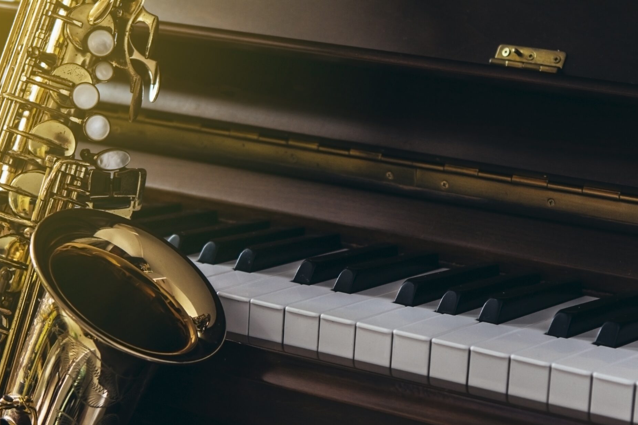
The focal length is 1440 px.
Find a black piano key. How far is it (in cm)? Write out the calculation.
Pixel: (482, 291)
Edges: (437, 307), (537, 273)
Size in the image = √((537 − 437)² + (307 − 273)²) = 106 px
Actual size ≈ 6.2 cm
Depth = focal length × actual size / size in the image = 1440 × 6.2 / 106 = 84.2 cm
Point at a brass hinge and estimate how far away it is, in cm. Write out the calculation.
Pixel: (529, 58)
Edges: (489, 59), (564, 61)
Size in the image = √((564 − 489)² + (61 − 59)²) = 75 px
Actual size ≈ 4.6 cm
Depth = focal length × actual size / size in the image = 1440 × 4.6 / 75 = 88.3 cm
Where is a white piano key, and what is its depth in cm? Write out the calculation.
Pixel: (470, 335)
Edges: (428, 372), (590, 297)
Size in the image = √((590 − 428)² + (372 − 297)²) = 179 px
Actual size ≈ 9.7 cm
Depth = focal length × actual size / size in the image = 1440 × 9.7 / 179 = 78.0 cm
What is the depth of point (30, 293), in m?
0.844
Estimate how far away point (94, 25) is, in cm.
89.0
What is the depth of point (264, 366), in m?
0.833
